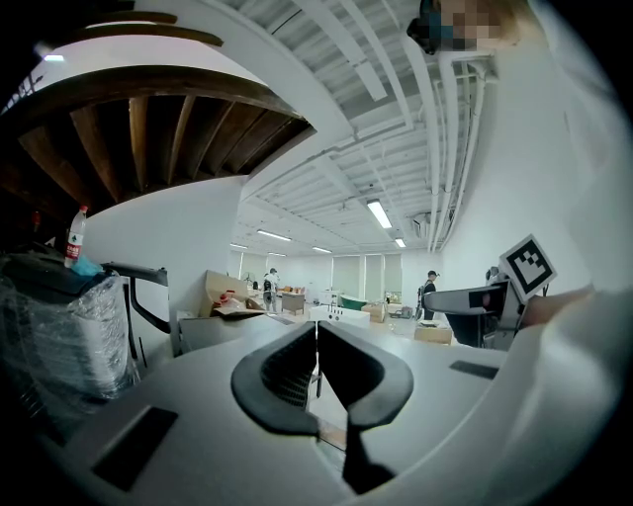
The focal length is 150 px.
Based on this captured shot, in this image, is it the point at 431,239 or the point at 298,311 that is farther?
the point at 298,311

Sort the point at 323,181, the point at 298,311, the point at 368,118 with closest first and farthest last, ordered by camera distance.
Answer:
1. the point at 368,118
2. the point at 323,181
3. the point at 298,311

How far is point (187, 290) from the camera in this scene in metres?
1.314

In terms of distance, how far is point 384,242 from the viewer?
4.772 meters

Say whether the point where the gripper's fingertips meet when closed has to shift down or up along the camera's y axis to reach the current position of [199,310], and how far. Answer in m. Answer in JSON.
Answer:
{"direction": "down", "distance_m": 0.615}

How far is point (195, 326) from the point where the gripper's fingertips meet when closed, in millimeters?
877

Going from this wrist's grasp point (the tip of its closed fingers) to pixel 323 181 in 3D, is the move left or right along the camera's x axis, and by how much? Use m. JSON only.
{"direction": "right", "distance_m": 0.164}

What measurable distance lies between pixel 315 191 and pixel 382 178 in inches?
43.05

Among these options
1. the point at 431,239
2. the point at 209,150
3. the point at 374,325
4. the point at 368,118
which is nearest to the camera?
the point at 368,118

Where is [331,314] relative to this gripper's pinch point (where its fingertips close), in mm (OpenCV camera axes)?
(460, 1512, 3348)

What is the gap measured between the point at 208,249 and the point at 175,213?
1.763 feet

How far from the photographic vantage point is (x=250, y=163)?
1715 millimetres

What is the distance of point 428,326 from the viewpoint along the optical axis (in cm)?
199.6

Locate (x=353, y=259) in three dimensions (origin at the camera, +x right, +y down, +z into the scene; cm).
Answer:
(153.0, 32.6, 546.1)

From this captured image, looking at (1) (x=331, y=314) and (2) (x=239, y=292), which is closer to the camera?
(2) (x=239, y=292)

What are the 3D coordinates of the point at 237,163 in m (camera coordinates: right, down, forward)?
(-0.866, -1.014, 1.488)

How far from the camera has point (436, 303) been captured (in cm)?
16.1

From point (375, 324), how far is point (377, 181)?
4.219 meters

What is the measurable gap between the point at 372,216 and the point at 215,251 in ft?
8.765

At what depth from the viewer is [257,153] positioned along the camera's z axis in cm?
154.1

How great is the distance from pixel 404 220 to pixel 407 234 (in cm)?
114.8

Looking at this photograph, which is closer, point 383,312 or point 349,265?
point 383,312

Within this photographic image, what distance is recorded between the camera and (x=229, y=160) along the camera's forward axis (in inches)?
56.47

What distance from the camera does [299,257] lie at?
19.565 feet

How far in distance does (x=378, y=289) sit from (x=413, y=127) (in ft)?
16.445

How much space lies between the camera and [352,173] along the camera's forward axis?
1.906 meters

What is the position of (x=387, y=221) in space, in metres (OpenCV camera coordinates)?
(1.372, -0.533, 2.559)
